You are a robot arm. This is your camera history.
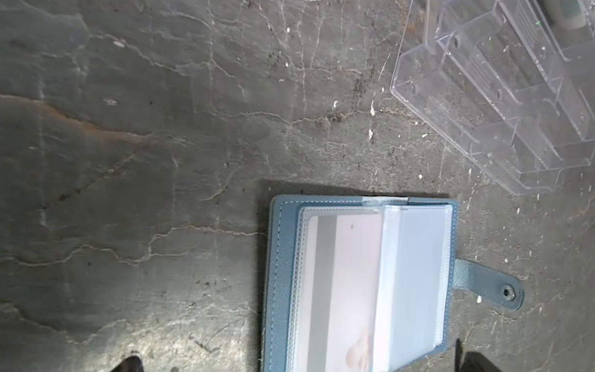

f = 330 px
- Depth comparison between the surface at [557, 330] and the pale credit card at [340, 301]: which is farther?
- The surface at [557, 330]
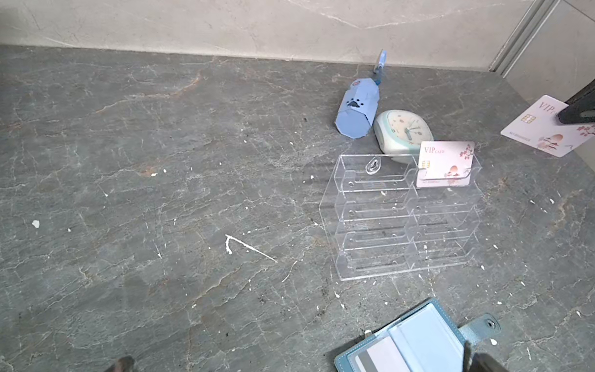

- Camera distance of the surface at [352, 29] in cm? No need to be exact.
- 70 centimeters
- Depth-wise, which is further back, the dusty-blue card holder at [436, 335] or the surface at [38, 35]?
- The surface at [38, 35]
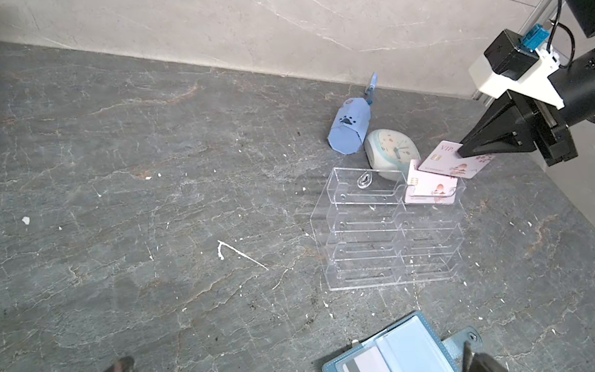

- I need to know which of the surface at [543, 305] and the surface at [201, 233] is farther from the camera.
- The surface at [543, 305]
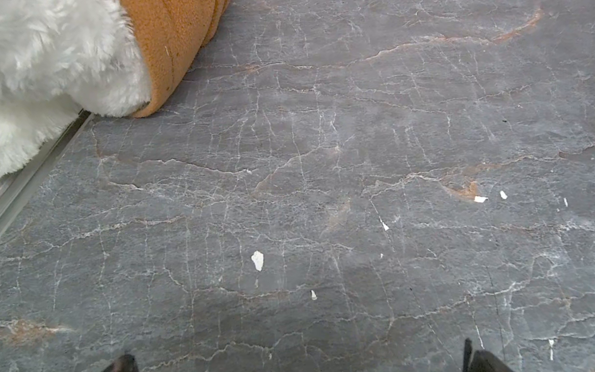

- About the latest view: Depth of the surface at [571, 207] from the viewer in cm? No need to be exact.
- 18 centimeters
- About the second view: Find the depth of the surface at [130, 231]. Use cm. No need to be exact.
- 38 centimeters
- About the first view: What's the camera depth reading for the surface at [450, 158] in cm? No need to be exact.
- 24 centimeters
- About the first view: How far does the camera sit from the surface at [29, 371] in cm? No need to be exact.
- 11 centimeters
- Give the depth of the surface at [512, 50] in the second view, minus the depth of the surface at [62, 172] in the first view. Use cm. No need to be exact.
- 73 centimeters
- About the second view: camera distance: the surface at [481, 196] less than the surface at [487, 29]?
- Yes
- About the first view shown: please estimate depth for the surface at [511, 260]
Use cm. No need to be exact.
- 32 centimeters
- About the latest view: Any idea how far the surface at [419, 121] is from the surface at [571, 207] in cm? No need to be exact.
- 10 centimeters
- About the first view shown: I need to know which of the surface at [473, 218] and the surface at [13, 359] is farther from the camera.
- The surface at [473, 218]
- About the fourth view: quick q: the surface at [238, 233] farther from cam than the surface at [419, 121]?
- No
